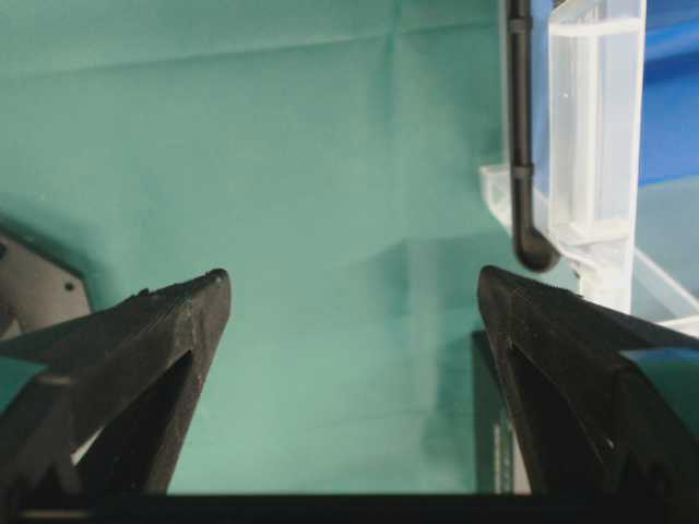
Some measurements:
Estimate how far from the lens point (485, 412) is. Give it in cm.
43.2 cm.
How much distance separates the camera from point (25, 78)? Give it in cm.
34.7 cm.
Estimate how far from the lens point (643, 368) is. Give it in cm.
9.6 cm.
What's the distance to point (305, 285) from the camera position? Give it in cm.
40.9 cm.
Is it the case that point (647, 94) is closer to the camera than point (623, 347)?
No.
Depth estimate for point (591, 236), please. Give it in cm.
24.1 cm.
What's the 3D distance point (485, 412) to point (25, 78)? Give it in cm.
32.6 cm.
